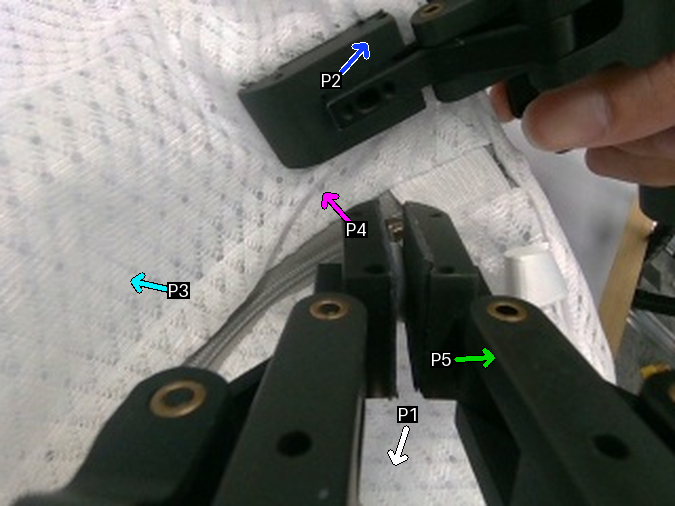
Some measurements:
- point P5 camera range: 6.4 centimetres
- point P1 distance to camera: 13.1 centimetres
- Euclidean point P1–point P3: 8.9 centimetres
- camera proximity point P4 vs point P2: point P2
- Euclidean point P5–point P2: 7.5 centimetres
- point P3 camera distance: 12.3 centimetres
